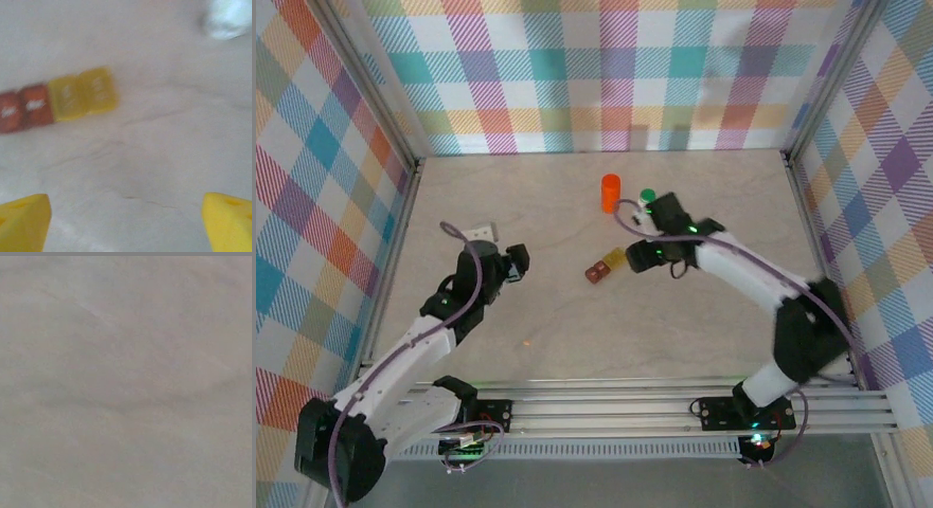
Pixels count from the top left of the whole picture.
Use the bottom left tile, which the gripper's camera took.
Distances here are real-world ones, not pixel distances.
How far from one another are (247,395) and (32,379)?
152 millimetres

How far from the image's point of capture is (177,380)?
32.0 cm

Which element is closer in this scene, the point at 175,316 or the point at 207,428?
the point at 207,428

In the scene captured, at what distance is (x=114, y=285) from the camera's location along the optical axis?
34.3cm

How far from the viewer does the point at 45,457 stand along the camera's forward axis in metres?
0.270

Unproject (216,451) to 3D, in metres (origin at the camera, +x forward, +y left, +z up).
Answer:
(0.303, -0.059, -0.045)

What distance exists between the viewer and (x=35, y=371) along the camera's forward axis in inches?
11.55

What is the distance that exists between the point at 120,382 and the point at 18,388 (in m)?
0.066

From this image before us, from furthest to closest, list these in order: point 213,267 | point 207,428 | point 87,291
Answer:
1. point 213,267
2. point 87,291
3. point 207,428

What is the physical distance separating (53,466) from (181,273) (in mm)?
189

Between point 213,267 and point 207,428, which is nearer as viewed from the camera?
point 207,428

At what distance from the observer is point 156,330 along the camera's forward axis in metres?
0.334

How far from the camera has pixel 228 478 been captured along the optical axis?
297 millimetres

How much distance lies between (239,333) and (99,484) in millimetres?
165

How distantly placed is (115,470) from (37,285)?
0.140m

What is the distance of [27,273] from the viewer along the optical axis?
0.326 m

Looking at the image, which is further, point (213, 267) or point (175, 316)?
point (213, 267)

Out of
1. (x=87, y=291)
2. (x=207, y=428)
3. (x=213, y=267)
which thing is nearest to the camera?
(x=207, y=428)

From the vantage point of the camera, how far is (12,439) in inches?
10.61

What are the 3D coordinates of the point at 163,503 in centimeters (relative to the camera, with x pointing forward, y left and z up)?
(27.7, -2.2, -7.2)

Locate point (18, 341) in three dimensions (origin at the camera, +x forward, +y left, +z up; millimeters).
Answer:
(299, 69, 26)

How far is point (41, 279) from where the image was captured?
0.327m

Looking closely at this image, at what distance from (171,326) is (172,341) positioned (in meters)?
0.013
